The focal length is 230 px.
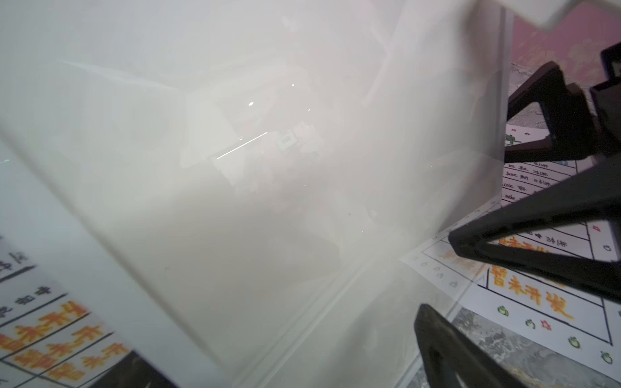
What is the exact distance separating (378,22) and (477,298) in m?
0.23

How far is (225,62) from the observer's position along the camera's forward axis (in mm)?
62

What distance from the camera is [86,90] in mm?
50

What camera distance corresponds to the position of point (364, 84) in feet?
0.29

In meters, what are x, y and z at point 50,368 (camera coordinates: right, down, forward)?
(-0.165, 0.103, 0.142)

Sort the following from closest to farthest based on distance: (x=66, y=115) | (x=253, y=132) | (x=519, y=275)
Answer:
(x=66, y=115)
(x=253, y=132)
(x=519, y=275)

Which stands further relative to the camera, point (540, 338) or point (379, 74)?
point (540, 338)

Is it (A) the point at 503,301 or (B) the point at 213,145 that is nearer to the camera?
(B) the point at 213,145

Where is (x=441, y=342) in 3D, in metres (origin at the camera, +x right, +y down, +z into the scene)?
(0.045, 0.048, 0.080)

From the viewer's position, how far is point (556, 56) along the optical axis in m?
0.46

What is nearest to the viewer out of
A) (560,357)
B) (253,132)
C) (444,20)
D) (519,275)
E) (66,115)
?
(66,115)

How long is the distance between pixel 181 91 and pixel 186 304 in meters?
0.07

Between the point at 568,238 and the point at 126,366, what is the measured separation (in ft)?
1.18

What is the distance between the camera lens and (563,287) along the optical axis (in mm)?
209

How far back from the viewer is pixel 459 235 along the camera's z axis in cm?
12.3

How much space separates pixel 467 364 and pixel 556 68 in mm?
174

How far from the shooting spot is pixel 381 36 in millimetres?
85

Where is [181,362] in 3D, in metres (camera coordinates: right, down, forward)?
(-0.048, 0.059, 0.085)

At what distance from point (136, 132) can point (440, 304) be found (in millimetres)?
231

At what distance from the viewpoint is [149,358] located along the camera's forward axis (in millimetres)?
70

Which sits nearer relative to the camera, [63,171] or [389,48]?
[63,171]

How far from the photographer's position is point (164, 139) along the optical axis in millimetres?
60
